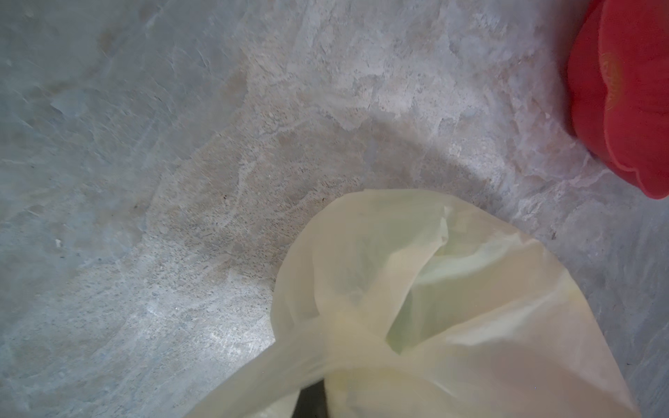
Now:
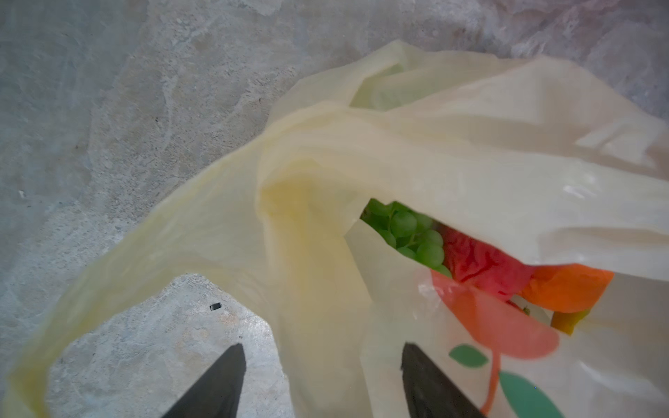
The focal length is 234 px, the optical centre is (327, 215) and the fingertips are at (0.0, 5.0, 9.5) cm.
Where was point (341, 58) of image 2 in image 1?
[397, 179]
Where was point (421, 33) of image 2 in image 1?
[460, 174]
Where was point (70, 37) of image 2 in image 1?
[163, 102]
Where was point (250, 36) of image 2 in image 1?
[328, 143]
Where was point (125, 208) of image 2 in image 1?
[168, 276]
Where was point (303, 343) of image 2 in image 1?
out of view
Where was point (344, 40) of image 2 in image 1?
[402, 165]
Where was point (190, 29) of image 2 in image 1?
[279, 124]
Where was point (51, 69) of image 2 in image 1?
[132, 126]
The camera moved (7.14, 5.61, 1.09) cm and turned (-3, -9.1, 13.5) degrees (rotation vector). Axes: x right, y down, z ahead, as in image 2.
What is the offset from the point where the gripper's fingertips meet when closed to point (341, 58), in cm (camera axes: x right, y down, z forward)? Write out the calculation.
Same point in image 1: (397, 179)
Lens distortion: small
With the camera's turn undone = (397, 179) rotated by (3, 9.1, -13.5) degrees = (428, 143)
Shift in x = 428 - 341 = 87 px
Pixels from centre = 428 - 327 = 101 px
Depth = (focal length * move right - pixels from centre * move ahead) / shift = (234 * 7.14 - 101 * 1.09) / 87 = (1670.76 - 110.09) / 87 = 1560.67 / 87 = 17.9 cm
Right of the camera: about 1.1 cm
Down from the camera: about -11.3 cm
From the fingertips = (right, down, depth) - fingertips = (1.1, -11.3, 17.9) - (0.0, 5.0, 9.5) = (1.1, -16.3, 8.4) cm
Would closing now pinch that exact spot? no
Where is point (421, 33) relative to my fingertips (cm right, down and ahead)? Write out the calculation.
Same point in image 1: (460, 174)
Lens distortion: small, but non-square pixels can throw off triangulation
Depth: about 18.7 cm
Right of the camera: about 7.6 cm
Down from the camera: about -13.7 cm
From the fingertips = (right, down, depth) - fingertips = (7.6, -13.7, 18.7) - (0.0, 5.0, 9.5) = (7.6, -18.7, 9.2) cm
Would closing now pinch that exact spot? no
